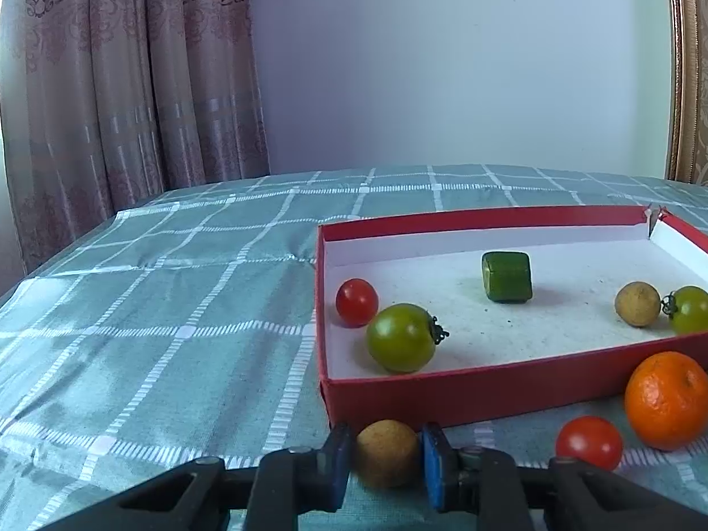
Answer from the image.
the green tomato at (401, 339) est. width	35 millimeters
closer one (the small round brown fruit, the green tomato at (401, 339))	the small round brown fruit
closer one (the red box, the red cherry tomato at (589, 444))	the red cherry tomato
